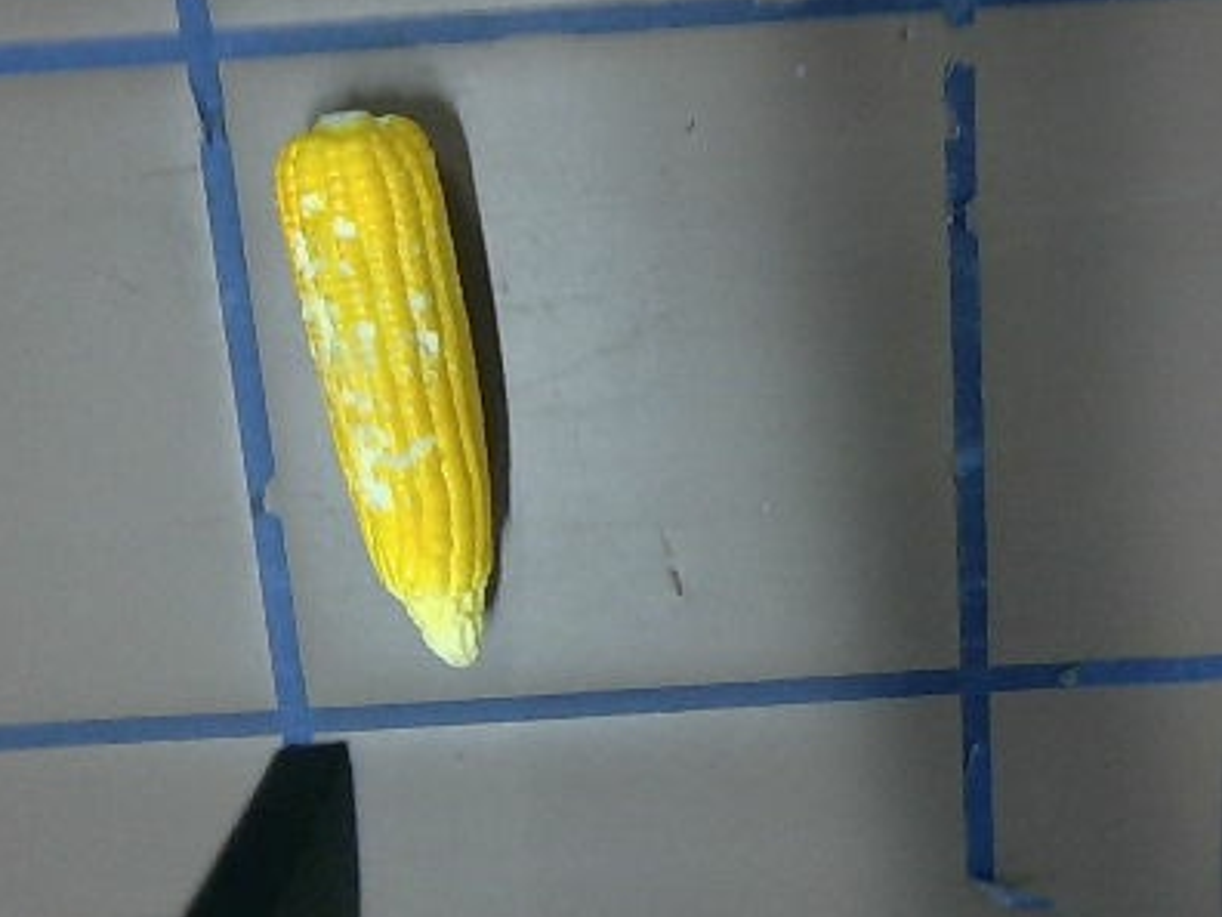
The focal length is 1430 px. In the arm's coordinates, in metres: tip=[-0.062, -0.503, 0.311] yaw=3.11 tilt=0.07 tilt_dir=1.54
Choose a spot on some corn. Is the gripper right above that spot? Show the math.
Corn: at (362, 211)
Going straight down, the gripper lands at: (712, 261)
Offset right in the image ~ -0.102 m
Offset up in the image ~ 0.027 m
Image right, in the arm's axes = (cos(yaw), sin(yaw)) = (cos(3.11), sin(3.11)) = (-1.000, 0.032)
Image up, in the arm's axes = (-sin(yaw), cos(yaw)) = (-0.032, -1.000)
Move = offset right * image right + offset up * image up = -0.102 * (-1.000, 0.032) + 0.027 * (-0.032, -1.000) = (0.101, -0.030) m
New position = tip + move = (-0.062, -0.503) + (0.101, -0.030) = (0.039, -0.533) m
Distance to move = sqrt(0.101**2 + (-0.030)**2) = 0.105 m
Lined up (within 0.02 m)? 0.105 >= 0.02, so no
